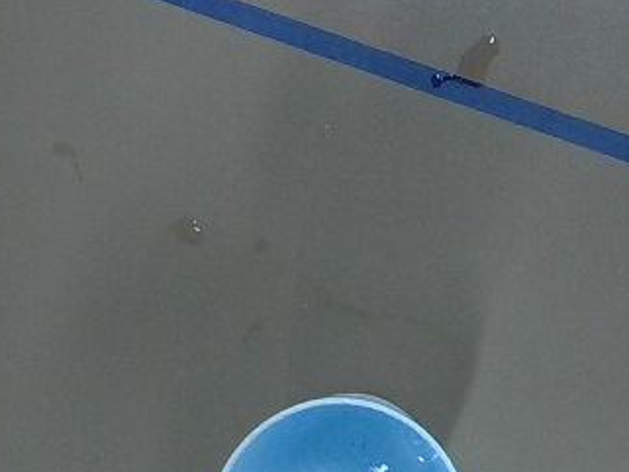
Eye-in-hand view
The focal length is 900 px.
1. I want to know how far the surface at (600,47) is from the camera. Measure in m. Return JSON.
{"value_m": 0.336}
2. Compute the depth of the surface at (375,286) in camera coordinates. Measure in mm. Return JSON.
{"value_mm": 343}
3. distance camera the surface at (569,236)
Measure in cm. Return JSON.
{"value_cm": 33.6}
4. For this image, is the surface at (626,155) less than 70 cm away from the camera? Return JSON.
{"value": true}
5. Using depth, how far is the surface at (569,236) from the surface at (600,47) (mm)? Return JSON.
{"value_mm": 73}
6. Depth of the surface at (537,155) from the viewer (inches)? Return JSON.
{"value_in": 13.3}
